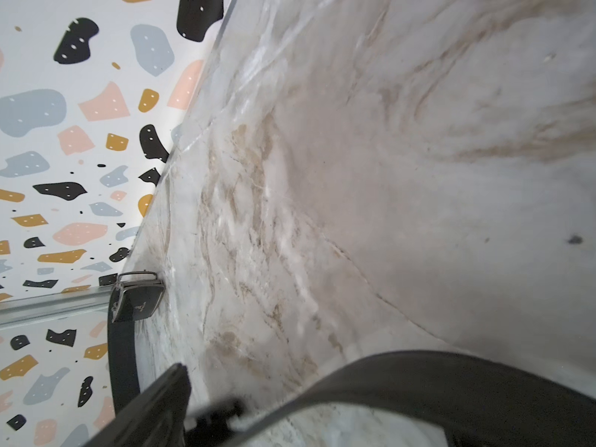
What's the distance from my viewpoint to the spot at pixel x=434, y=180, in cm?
approximately 9.0 cm
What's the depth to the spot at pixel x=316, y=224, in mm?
approximately 128 mm
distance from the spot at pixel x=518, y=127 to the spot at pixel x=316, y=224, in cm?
approximately 8.2 cm
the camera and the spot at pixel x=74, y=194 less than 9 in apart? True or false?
false
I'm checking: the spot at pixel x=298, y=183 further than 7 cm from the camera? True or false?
true
